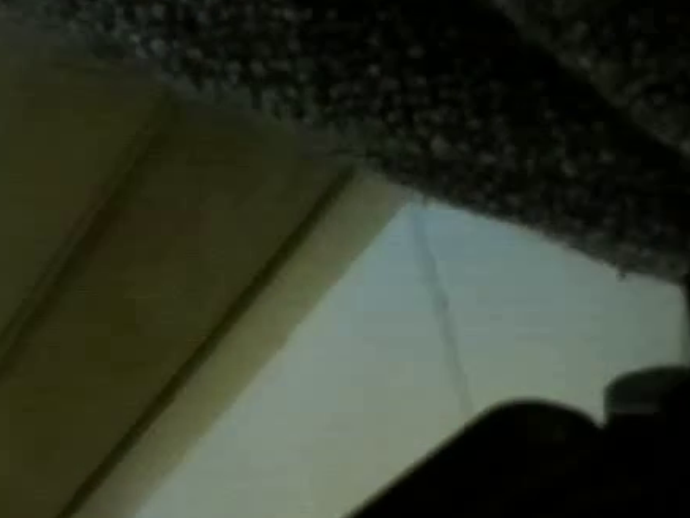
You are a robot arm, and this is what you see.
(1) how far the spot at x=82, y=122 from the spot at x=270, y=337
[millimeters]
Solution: Approx. 117 mm.
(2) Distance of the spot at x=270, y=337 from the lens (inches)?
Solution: Approx. 16.8 in.
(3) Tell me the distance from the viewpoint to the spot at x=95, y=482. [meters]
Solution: Approx. 0.510 m.
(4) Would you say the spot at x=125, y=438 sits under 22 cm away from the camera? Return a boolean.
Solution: False
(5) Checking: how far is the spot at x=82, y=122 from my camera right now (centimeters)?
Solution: Approx. 34.3 cm.
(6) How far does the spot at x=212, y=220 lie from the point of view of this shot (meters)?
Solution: Approx. 0.392 m.
